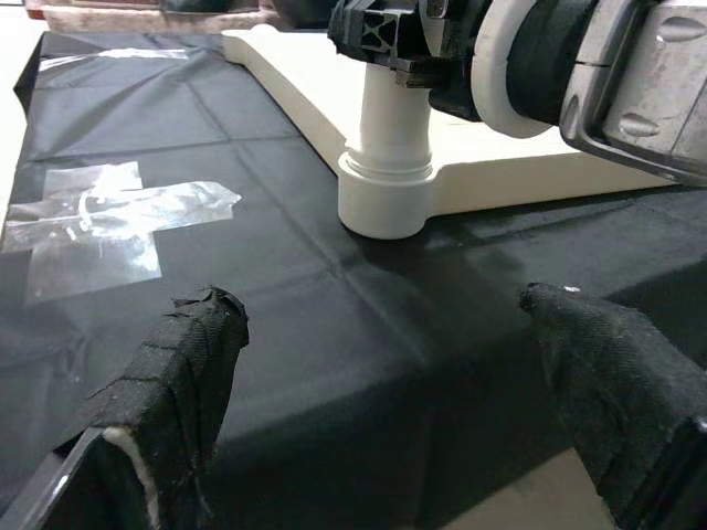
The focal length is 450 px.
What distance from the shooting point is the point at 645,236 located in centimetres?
28.0

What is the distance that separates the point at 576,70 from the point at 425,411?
0.13m

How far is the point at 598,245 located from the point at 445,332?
0.14m

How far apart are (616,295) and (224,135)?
31.6cm

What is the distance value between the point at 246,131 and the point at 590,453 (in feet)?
1.23

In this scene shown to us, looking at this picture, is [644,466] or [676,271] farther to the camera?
[676,271]

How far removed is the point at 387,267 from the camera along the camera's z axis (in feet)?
0.77

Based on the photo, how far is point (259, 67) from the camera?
0.52 m

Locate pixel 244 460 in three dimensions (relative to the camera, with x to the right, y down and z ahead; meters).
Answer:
(-0.038, 0.068, 0.150)

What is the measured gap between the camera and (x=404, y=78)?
0.17 metres

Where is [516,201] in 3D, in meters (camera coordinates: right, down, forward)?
(0.107, -0.039, 0.302)

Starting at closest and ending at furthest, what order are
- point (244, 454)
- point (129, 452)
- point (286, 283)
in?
point (129, 452) → point (244, 454) → point (286, 283)

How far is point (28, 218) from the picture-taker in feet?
0.83

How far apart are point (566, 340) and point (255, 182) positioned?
0.856ft

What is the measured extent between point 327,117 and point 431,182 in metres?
0.12

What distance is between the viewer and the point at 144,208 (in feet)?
0.89

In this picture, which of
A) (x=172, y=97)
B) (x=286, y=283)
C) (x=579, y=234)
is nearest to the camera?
(x=286, y=283)

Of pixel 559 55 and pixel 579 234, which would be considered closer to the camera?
pixel 559 55

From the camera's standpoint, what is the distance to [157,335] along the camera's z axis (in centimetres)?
7.5

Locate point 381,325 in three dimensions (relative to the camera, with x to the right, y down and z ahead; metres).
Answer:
(0.011, 0.029, 0.197)

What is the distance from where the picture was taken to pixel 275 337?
0.19 metres

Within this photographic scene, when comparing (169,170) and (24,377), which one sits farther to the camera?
(169,170)

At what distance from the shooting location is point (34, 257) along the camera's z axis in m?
0.22
